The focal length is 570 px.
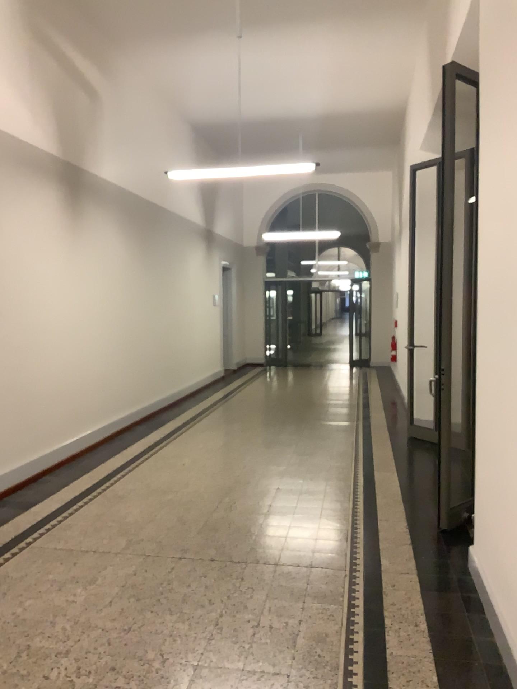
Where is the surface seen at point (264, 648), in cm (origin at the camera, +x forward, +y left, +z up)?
(258, -3, -140)

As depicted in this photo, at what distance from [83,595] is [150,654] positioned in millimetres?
668

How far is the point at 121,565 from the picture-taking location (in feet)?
11.1

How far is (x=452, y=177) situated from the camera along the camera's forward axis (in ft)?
12.3

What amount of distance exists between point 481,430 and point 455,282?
1.10 meters

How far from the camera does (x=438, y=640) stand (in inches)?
103

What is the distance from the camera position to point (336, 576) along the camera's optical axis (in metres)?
3.24

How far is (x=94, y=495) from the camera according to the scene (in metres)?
4.58

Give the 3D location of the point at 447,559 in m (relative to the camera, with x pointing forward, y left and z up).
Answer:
(3.42, -1.13, -1.33)

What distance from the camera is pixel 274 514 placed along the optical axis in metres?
4.19

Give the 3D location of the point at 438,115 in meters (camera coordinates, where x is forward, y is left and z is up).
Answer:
(3.87, -1.22, 1.49)

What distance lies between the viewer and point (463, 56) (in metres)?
3.83

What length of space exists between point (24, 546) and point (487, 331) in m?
3.08

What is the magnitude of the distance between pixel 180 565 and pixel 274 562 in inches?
21.9

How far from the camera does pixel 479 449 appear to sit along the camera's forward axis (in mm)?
3074

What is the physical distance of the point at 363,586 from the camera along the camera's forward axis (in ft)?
10.2
